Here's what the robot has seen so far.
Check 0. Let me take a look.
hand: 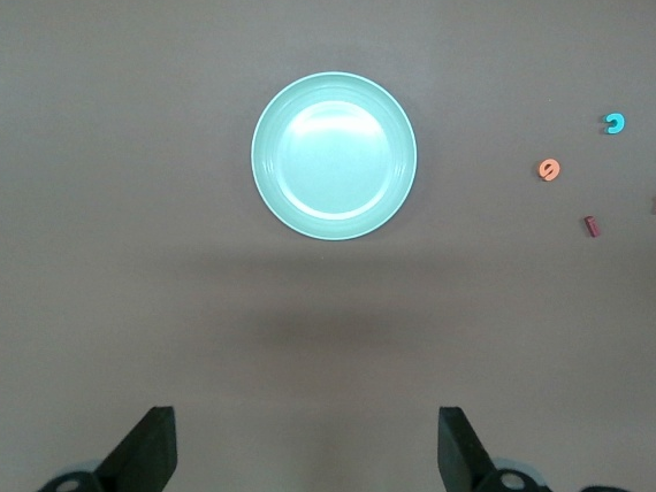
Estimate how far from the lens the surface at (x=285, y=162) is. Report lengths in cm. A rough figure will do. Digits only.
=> 55
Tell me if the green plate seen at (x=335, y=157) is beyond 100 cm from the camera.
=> no
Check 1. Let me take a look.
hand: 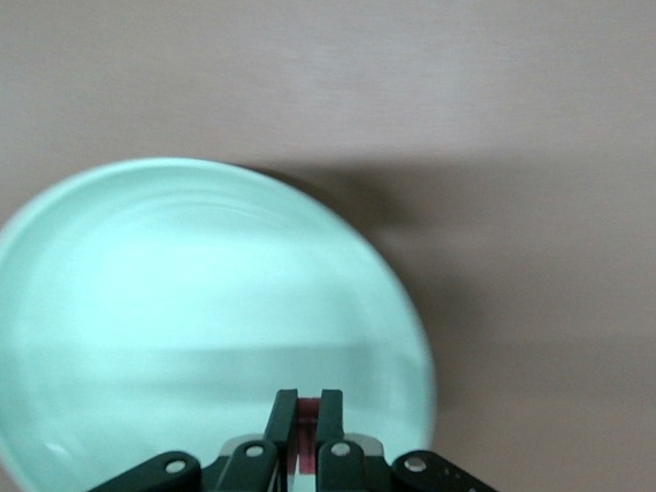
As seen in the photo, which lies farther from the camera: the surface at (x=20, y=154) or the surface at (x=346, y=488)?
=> surface at (x=20, y=154)
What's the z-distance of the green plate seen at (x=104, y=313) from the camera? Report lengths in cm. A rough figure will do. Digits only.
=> 20
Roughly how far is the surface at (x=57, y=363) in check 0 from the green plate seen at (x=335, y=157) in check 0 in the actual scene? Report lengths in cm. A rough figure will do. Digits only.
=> 47
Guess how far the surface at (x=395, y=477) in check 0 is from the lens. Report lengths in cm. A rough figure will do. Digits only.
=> 64
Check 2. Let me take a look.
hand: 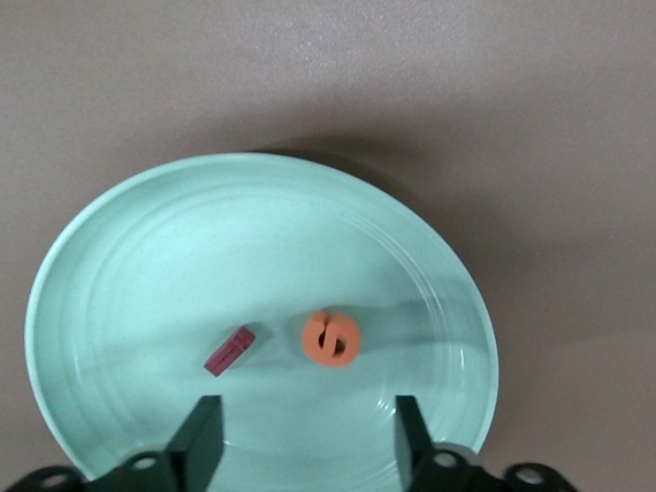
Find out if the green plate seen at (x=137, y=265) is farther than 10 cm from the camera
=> yes
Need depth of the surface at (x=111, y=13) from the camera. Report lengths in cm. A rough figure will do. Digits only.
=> 16
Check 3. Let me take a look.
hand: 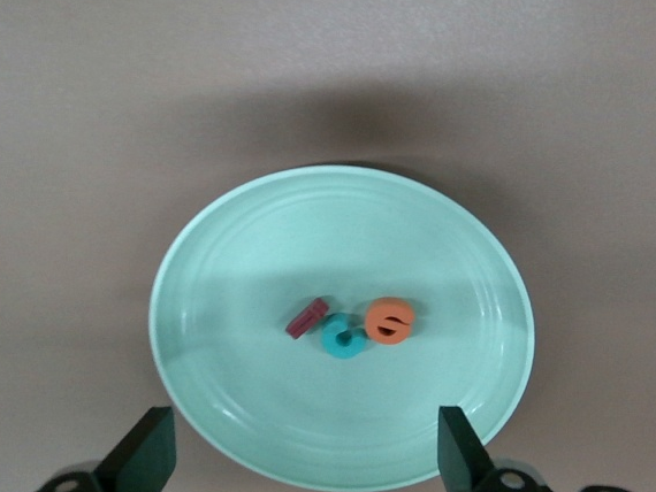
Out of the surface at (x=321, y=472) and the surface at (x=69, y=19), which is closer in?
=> surface at (x=69, y=19)
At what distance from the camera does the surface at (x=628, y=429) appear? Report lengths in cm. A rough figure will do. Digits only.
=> 26
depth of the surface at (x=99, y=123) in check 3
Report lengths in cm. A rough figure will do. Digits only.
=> 22
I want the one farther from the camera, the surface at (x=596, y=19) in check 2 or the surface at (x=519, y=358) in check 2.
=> surface at (x=519, y=358) in check 2
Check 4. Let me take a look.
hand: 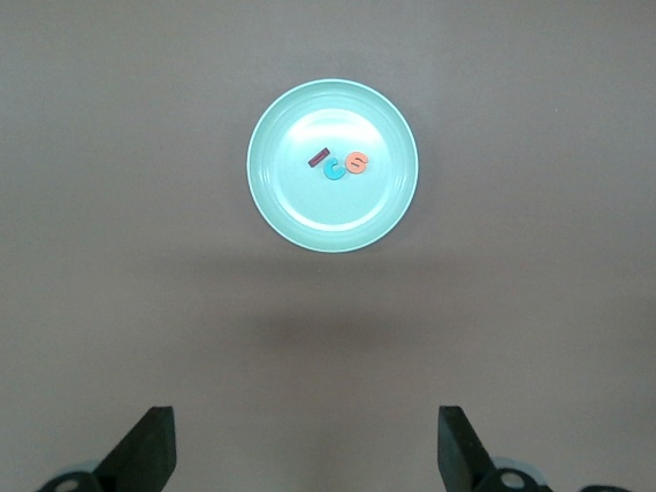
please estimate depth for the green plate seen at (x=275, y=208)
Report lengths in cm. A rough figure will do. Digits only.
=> 53
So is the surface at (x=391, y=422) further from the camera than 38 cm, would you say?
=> yes
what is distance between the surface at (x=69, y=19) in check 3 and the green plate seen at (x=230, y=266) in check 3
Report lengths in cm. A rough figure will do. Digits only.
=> 14
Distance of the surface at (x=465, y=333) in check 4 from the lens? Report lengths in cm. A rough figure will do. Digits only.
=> 57
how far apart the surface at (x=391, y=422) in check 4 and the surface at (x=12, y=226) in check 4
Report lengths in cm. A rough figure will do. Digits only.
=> 54
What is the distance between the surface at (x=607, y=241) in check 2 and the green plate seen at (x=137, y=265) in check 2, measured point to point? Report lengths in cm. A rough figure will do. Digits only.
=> 20
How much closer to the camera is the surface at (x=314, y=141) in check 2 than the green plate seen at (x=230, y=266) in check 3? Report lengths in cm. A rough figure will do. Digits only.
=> 6
